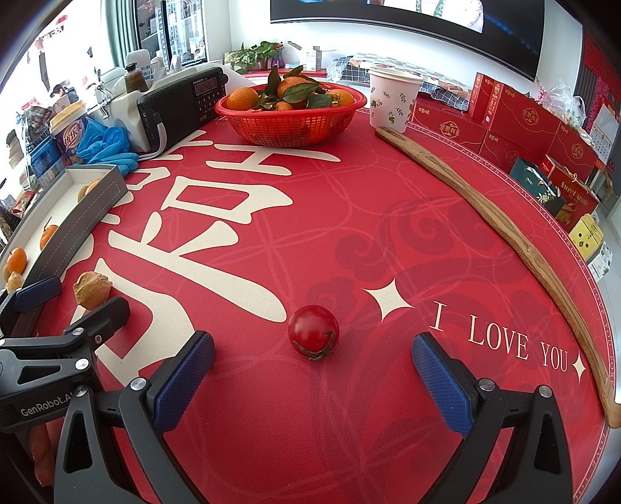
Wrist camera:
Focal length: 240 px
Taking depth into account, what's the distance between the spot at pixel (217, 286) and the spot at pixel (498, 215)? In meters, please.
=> 0.237m
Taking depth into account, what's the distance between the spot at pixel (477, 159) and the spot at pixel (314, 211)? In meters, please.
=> 0.269m
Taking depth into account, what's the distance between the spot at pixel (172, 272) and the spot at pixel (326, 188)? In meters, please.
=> 0.134m
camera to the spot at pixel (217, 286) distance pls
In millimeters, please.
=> 134mm
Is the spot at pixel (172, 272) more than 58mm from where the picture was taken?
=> yep
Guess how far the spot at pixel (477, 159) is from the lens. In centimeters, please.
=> 25.5cm
